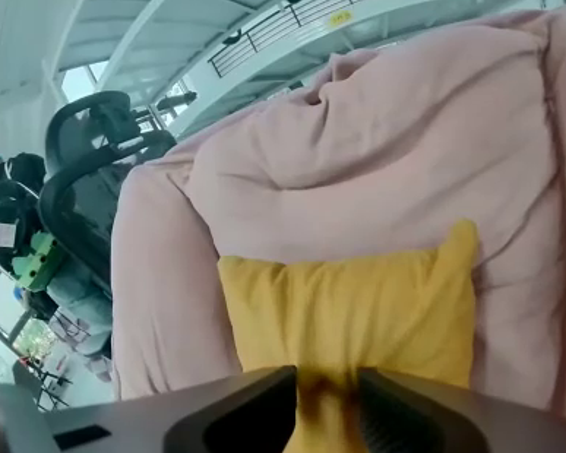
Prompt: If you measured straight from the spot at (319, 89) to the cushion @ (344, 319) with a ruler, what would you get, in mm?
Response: Roughly 198 mm

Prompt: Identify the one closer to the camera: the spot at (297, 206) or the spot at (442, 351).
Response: The spot at (442, 351)

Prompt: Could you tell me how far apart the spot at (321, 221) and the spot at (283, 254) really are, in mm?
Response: Roughly 47 mm

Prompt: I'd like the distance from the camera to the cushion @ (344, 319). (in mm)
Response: Roughly 97 mm

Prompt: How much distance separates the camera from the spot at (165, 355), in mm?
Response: Roughly 209 mm

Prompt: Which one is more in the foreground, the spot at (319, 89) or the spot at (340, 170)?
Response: The spot at (340, 170)

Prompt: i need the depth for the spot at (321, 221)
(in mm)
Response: Roughly 169 mm

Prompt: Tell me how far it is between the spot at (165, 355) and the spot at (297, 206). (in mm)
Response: Roughly 210 mm

